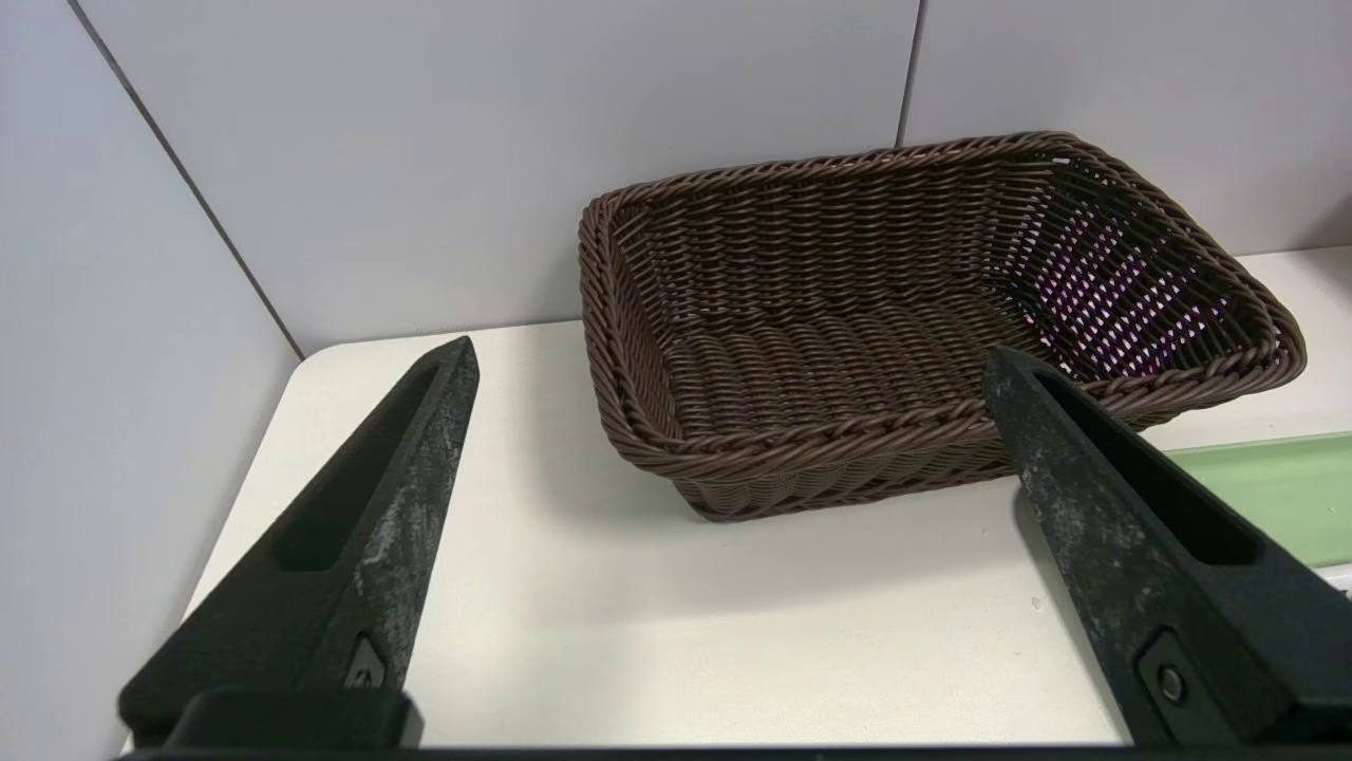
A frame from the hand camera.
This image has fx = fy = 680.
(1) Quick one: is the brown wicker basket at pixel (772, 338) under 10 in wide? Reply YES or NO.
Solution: YES
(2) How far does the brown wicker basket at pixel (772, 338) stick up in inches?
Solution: 4.1 in
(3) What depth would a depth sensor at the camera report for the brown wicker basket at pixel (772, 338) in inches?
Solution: 16.7 in
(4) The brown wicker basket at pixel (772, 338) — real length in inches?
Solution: 11.6 in
